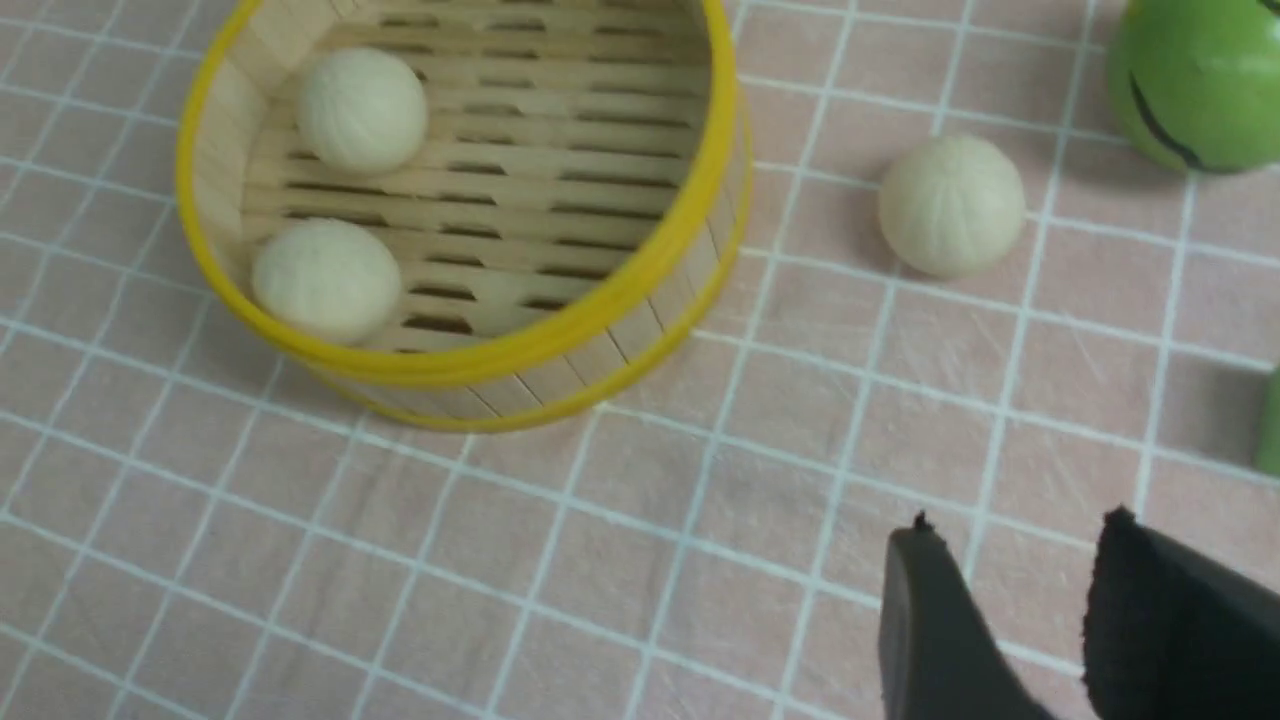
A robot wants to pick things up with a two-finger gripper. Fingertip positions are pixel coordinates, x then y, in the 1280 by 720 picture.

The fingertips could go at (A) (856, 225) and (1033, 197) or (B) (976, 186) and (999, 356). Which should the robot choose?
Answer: A

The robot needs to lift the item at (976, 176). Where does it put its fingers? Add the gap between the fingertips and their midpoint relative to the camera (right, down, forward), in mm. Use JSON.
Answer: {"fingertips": [[849, 209], [1050, 233]], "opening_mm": 73, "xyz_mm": [109, -59, 345]}

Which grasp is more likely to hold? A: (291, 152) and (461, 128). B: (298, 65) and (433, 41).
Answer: A

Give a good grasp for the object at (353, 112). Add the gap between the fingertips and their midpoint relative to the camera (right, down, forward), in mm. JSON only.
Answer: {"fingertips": [[308, 184], [447, 76]], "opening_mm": 73, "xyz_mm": [-118, -104, 381]}

